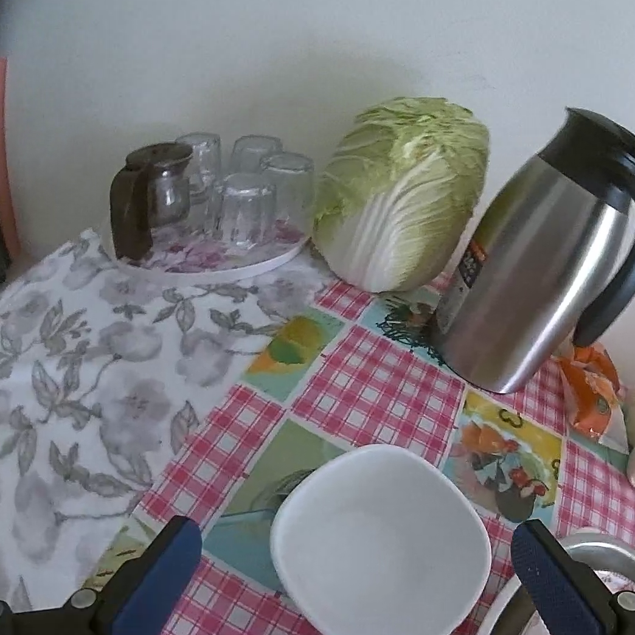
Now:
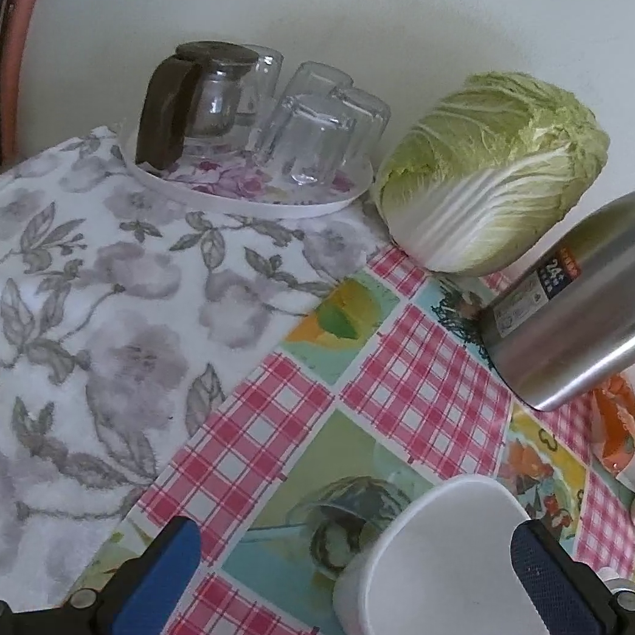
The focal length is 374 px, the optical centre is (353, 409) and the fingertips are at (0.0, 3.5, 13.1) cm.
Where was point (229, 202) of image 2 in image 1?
[195, 276]
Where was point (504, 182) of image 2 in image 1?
[397, 199]
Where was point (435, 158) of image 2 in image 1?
[339, 198]
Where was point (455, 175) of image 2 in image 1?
[358, 207]
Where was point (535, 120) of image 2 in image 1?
[400, 138]
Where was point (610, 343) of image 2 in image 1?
[546, 313]
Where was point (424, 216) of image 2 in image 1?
[346, 248]
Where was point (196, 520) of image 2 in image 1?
[181, 513]
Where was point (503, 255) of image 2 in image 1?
[426, 261]
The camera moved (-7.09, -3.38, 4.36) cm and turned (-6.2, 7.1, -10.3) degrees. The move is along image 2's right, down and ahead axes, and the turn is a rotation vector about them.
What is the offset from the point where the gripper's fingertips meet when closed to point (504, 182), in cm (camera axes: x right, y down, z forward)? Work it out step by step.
Match in image 1: (397, 199)
Lens distortion: too large to triangulate
Estimated depth ≈ 21.4 cm
Right of the camera ≈ 10.7 cm
Down from the camera ≈ -16.2 cm
Offset = (right, down, depth) − fingertips = (10.7, -16.2, 21.4) − (0.0, 3.5, 13.1) = (10.7, -19.7, 8.3) cm
Is that point where the fingertips would close? no
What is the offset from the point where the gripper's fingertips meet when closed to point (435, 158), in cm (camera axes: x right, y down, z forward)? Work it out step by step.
Match in image 1: (339, 198)
Lens distortion: too large to triangulate
Estimated depth ≈ 22.9 cm
Right of the camera ≈ 6.1 cm
Down from the camera ≈ -18.8 cm
Offset = (right, down, depth) − fingertips = (6.1, -18.8, 22.9) − (0.0, 3.5, 13.1) = (6.1, -22.3, 9.8) cm
Is that point where the fingertips would close? no
